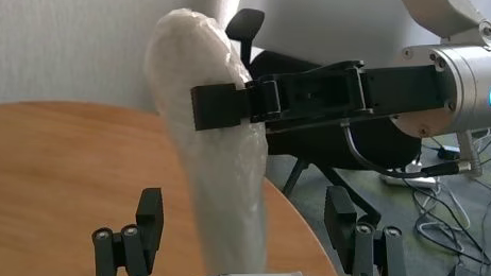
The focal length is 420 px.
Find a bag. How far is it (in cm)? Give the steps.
Location: (192, 52)
Edge pixels: (177, 153), (264, 126)
Size in pixels = sqrt((264 - 177)^2 + (153 - 126)^2) = 91 px
True size: about 4.2 cm
Depth = focal length * true size / size in pixels = 420 * 4.2 / 91 = 19.4 cm
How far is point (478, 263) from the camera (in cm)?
131.1
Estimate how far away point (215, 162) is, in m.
0.19
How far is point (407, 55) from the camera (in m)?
0.26
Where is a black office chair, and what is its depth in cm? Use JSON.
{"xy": [249, 26], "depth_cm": 123.9}
